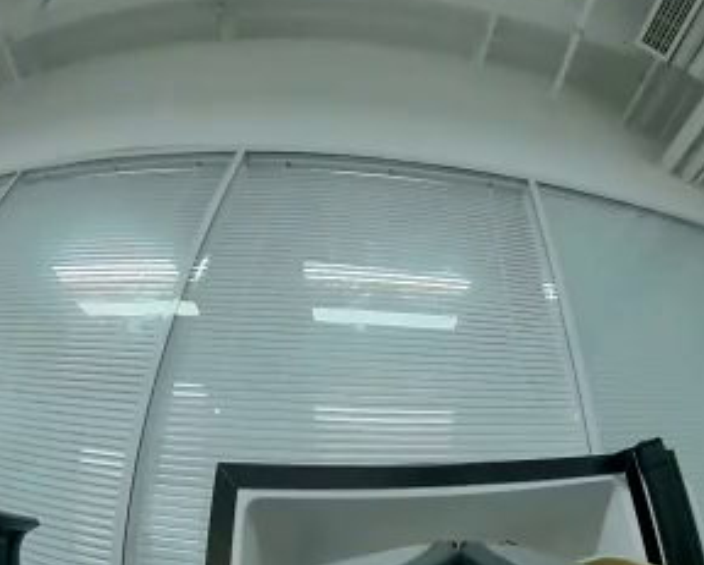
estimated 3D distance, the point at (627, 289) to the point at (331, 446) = 41.7 in
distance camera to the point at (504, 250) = 44.1 in
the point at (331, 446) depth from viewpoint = 30.2 in
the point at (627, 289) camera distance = 40.1 in
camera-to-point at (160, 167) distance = 55.8 in
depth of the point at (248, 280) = 41.8 in
